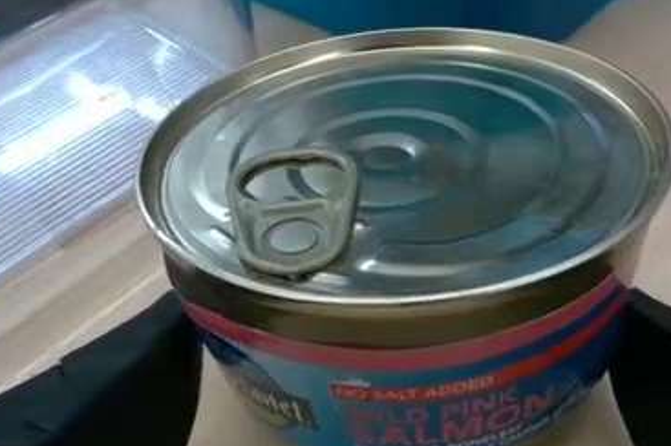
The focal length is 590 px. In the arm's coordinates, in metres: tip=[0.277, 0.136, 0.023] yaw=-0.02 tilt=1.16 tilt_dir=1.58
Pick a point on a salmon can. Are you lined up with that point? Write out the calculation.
Salmon can: at (410, 227)
Going straight down, the gripper lands at: (387, 317)
Error right in the image ≈ 0.004 m
Error up in the image ≈ -0.005 m, ignoring height (the point only appears above the landing spot because of the viewpoint)
Image right, in the arm's axes = (cos(yaw), sin(yaw)) = (cos(-0.02), sin(-0.02)) = (1.000, -0.020)
Image up, in the arm's axes = (-sin(yaw), cos(yaw)) = (0.020, 1.000)
Move = error right × image right + error up × image up = 0.004 × (1.000, -0.020) + (-0.005) × (0.020, 1.000) = (0.004, -0.005) m
Target = tip + move = (0.277, 0.136) + (0.004, -0.005) = (0.281, 0.131) m
Distance to move = √(0.004² + (-0.005)²) = 0.006 m
Lined up (within 0.02 m)? 0.006 < 0.02, so yes
